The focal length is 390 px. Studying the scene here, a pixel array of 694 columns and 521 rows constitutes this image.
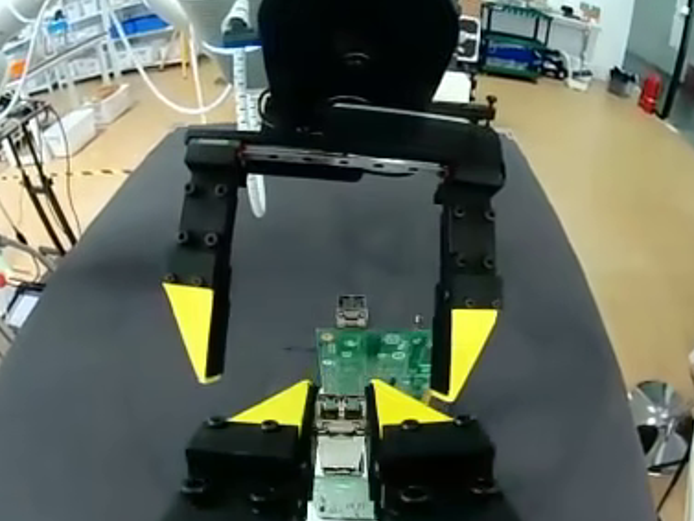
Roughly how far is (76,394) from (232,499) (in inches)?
13.66

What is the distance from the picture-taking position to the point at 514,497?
239 millimetres

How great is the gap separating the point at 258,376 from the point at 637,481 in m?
0.357

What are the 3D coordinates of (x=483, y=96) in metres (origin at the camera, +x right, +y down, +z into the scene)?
(1.082, -1.301, 2.766)

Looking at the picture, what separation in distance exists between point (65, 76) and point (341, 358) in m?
5.302

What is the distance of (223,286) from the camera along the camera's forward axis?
145mm

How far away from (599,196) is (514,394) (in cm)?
200.6

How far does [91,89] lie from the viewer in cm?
317.9

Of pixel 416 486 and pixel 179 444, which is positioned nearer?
pixel 416 486

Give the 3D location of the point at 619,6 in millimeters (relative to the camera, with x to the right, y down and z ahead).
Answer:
(3056, -2827, 2837)

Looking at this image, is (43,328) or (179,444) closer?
(179,444)

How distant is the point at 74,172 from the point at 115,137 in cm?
49.1

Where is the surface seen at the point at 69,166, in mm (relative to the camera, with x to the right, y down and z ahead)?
(-2005, -652, 2214)

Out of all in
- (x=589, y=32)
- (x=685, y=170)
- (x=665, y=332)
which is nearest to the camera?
(x=665, y=332)

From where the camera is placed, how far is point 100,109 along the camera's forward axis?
2.618 meters

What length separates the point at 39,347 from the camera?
0.334 m

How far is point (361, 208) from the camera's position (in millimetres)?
504

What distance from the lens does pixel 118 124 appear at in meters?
2.698

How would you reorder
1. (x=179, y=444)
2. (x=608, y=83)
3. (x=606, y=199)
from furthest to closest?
(x=608, y=83) > (x=606, y=199) > (x=179, y=444)

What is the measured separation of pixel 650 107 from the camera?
9.436 ft

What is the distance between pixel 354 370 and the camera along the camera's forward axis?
8.22 inches

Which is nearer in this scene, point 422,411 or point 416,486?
point 416,486

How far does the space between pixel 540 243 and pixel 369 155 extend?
1.250 feet
